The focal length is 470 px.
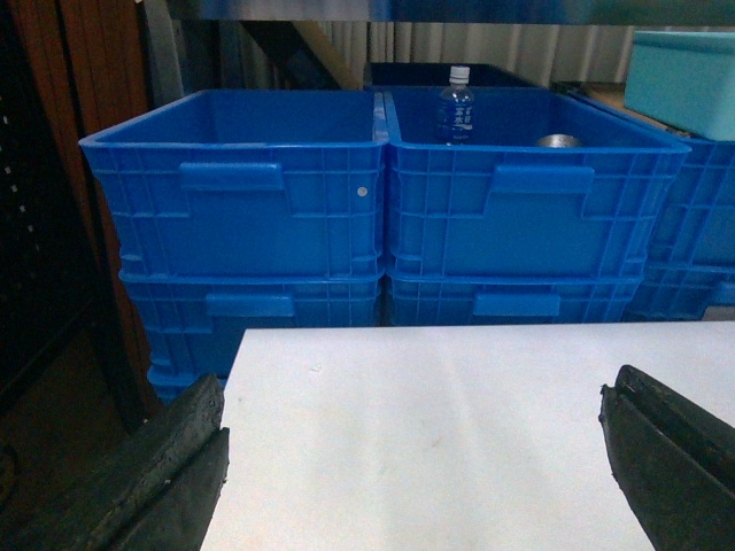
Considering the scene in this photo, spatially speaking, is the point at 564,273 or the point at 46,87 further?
the point at 46,87

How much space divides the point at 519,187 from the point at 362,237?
0.570 feet

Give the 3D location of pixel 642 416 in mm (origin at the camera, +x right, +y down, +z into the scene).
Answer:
(50, 25, 88)

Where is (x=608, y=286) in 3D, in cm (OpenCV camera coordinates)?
(27.6, 0.0, 55.8)

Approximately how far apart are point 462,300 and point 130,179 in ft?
1.265

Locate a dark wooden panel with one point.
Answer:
[102, 69]

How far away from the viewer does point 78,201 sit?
886 mm

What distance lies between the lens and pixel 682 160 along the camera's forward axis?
1.582 ft

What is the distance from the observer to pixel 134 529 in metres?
0.069

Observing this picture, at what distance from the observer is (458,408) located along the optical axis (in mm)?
438

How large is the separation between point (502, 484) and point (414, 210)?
0.285 meters

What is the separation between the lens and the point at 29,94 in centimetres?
77.0

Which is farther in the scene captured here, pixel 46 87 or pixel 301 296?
pixel 46 87

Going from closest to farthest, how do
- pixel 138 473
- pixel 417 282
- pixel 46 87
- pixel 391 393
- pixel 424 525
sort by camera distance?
pixel 138 473, pixel 424 525, pixel 391 393, pixel 417 282, pixel 46 87

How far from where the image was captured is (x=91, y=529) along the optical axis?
0.063 metres

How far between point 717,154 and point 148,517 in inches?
24.75

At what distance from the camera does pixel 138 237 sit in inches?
19.82

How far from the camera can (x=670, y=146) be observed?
0.498 meters
